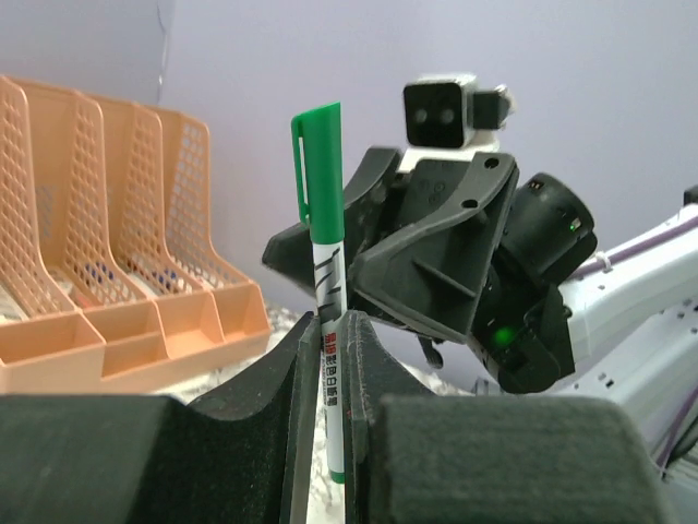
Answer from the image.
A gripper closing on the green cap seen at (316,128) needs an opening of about 1.4 cm.
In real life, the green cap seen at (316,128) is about 4.0 cm long.
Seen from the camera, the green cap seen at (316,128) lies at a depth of 12.1 cm.
